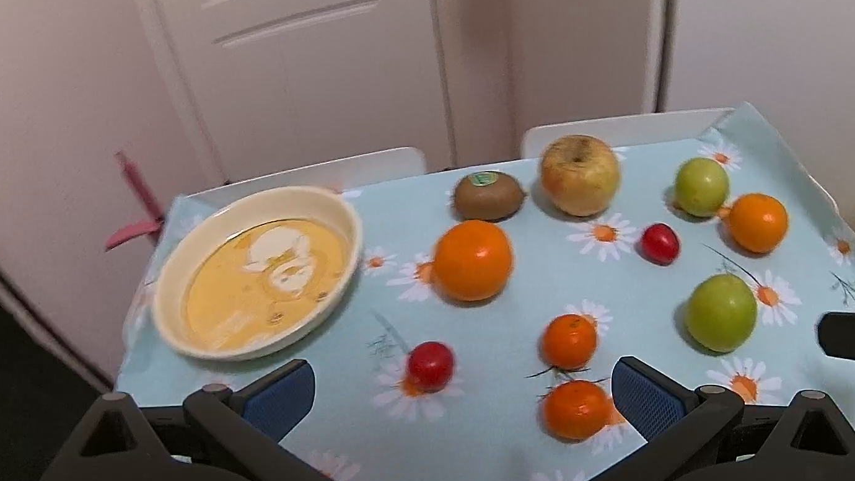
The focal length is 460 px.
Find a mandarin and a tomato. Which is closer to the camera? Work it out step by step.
Mandarin: pixel (576, 410), depth ≈ 24.8 cm
Tomato: pixel (430, 365), depth ≈ 28.8 cm
Comparison: 24.8 < 28.8
Answer: mandarin
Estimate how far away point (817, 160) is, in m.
0.646
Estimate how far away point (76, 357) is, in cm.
46.8
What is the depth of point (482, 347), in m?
0.322
